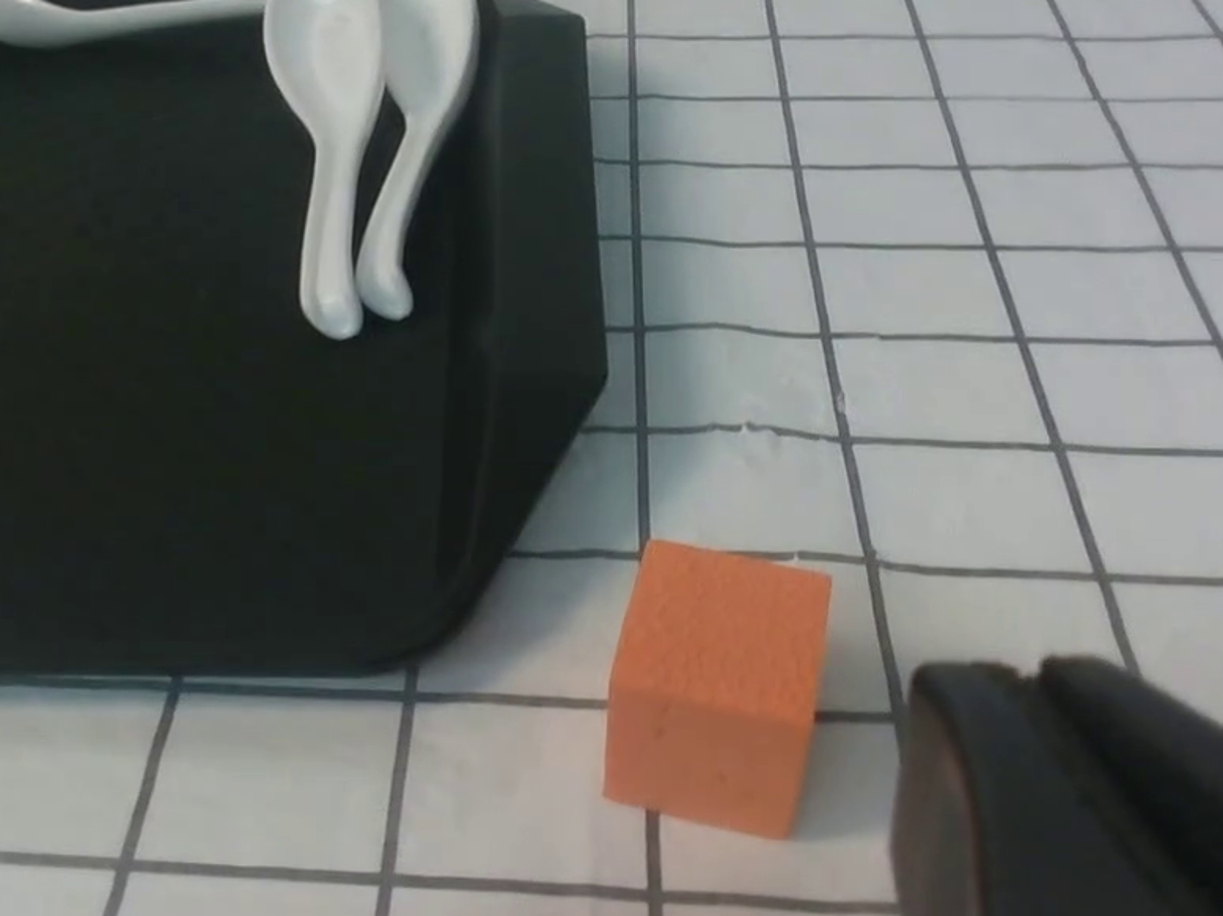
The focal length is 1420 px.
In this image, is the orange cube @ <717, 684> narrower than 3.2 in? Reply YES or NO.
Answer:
YES
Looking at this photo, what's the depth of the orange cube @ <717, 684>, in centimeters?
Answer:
Estimated at 23 cm.
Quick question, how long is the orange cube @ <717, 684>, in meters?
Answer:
Somewhere around 0.05 m.
